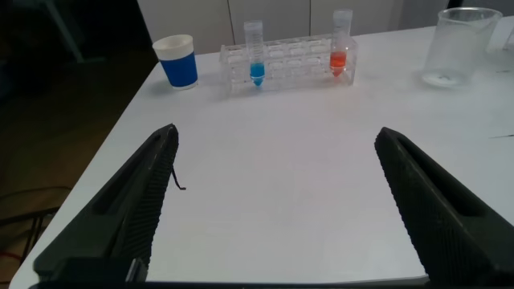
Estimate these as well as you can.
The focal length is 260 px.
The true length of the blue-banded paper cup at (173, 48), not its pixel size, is 10.8 cm.
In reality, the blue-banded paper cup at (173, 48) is 6.3 cm wide.
